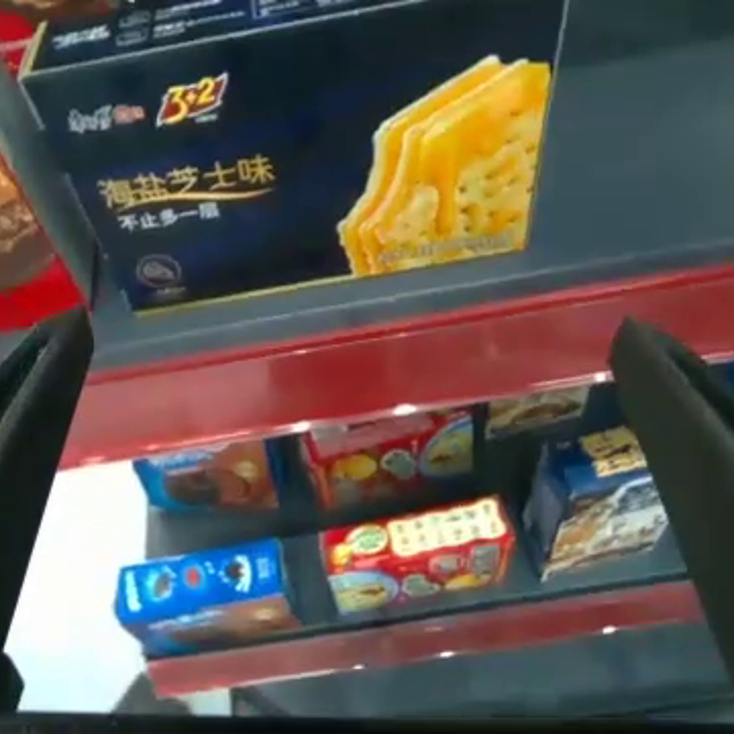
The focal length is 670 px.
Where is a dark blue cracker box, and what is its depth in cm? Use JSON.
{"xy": [200, 600], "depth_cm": 45.0}
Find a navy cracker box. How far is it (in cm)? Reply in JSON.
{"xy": [294, 139], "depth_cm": 17.2}
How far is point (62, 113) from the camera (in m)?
0.164
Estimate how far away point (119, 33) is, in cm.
15.8
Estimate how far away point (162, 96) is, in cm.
16.1
